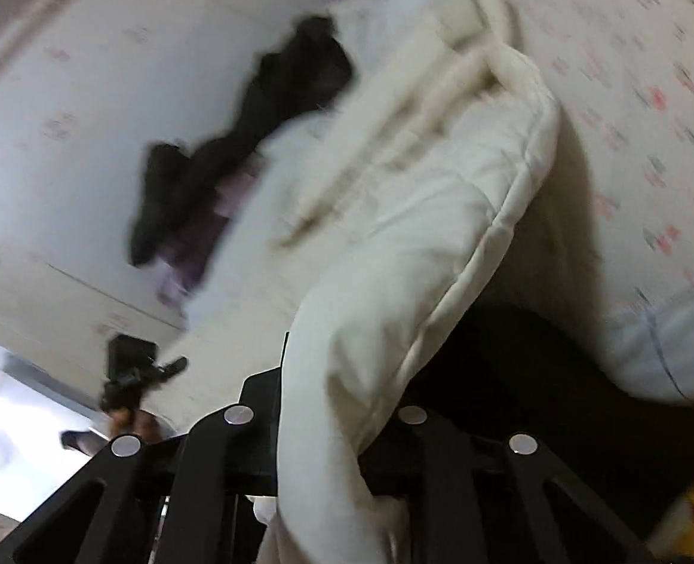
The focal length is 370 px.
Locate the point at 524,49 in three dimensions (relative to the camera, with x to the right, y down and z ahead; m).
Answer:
(0.185, -0.226, 0.284)

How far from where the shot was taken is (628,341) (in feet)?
0.515

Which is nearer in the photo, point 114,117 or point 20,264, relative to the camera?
point 20,264

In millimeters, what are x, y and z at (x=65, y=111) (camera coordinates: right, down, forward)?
(-1012, -601, 935)

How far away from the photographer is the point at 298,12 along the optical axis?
1311 mm

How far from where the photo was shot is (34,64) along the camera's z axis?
85.3 centimetres

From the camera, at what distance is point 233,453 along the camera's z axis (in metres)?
0.074

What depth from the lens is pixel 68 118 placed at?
0.943m

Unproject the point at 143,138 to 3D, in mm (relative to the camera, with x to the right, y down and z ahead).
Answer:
(-723, -505, 1095)

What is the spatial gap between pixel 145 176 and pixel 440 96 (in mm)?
803

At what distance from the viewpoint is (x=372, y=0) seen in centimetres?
97.0

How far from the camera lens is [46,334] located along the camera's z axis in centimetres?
85.2

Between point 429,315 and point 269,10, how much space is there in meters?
1.768

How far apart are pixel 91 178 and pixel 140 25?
755 mm

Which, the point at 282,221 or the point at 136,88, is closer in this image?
the point at 282,221

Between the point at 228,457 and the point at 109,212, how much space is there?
4.022ft

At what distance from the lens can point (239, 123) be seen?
1130 millimetres

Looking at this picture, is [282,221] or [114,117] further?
[114,117]

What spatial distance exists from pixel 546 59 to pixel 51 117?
1.451m

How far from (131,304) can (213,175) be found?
53.2 cm

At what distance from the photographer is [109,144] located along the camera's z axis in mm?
1026
